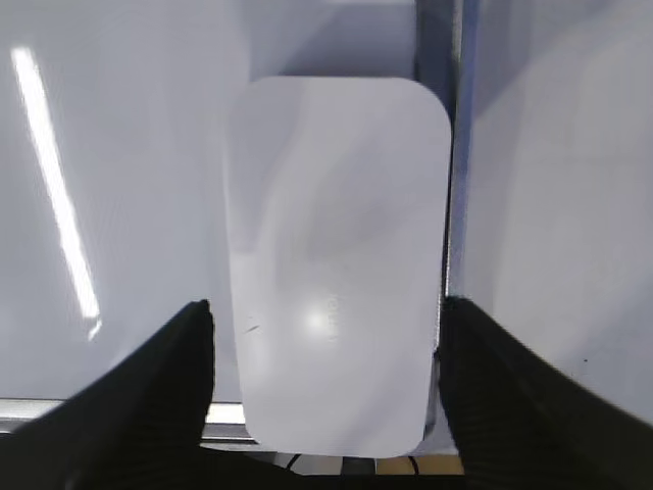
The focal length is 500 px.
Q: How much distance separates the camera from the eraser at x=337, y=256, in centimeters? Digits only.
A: 15
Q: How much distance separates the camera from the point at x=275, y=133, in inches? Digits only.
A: 6
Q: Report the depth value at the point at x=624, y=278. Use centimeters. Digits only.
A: 19
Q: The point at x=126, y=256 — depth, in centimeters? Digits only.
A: 19
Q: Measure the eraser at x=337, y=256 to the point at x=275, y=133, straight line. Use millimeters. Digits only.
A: 41
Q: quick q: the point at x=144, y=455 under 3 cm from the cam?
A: no
